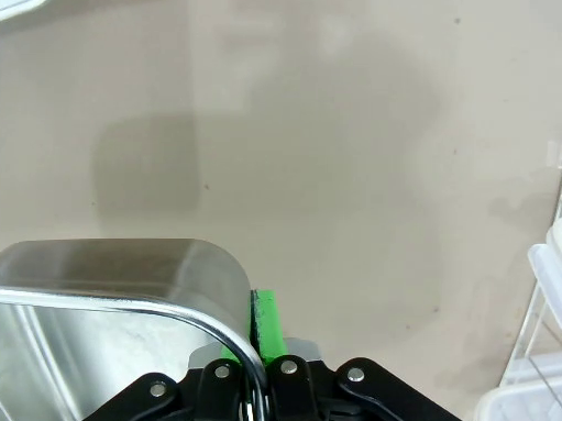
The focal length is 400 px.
Give me the range from the camera to point (500, 119). Report lengths in cm. Somewhere near 23cm.
Could you estimate how far point (502, 203) is from the camera in cm? Depth: 25cm.
What depth does the camera see point (304, 140) at in cm? 24cm or so.
